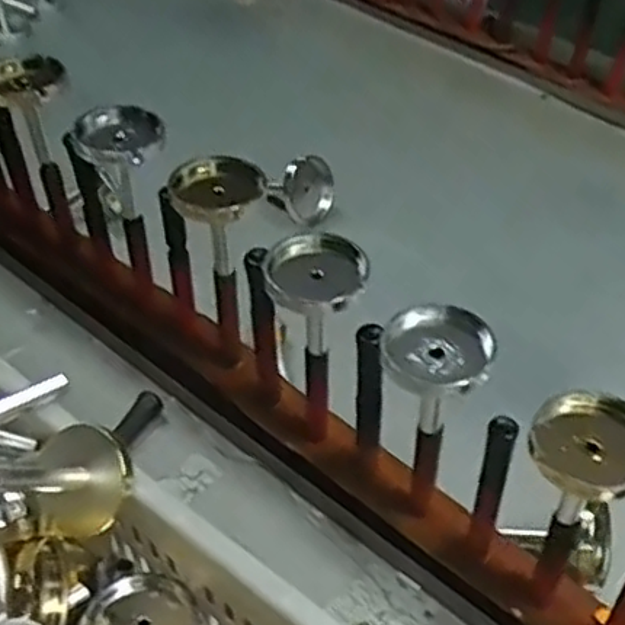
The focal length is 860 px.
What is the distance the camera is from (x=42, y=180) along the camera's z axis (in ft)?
2.68

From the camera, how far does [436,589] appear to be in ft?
1.88

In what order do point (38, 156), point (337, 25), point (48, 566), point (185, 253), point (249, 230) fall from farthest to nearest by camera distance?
point (337, 25) > point (38, 156) > point (185, 253) > point (249, 230) > point (48, 566)

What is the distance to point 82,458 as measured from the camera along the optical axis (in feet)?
1.70

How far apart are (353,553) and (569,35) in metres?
0.75

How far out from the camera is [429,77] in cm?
114.2

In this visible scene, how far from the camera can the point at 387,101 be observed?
1.11m

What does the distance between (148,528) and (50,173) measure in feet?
1.35

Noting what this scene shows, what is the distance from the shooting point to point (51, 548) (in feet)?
1.64

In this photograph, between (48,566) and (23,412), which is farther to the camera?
(23,412)

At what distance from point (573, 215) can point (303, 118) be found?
340mm

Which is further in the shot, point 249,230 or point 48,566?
point 249,230

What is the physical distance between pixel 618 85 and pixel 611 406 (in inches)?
28.71

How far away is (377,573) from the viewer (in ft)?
1.91

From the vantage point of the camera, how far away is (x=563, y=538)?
1.628 feet

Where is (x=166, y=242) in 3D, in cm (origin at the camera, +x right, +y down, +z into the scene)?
(-11.6, -5.5, 70.5)

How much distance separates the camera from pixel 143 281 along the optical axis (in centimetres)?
79.5

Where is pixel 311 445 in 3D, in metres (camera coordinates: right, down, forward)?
(-0.001, 0.100, 0.645)

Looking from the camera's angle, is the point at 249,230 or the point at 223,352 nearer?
the point at 249,230

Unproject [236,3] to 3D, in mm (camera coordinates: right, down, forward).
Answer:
(-116, -472, 1403)

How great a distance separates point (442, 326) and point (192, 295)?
11.36 inches

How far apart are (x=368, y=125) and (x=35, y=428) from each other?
62.2 centimetres

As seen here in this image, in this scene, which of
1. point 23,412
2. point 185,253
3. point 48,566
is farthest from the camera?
point 185,253
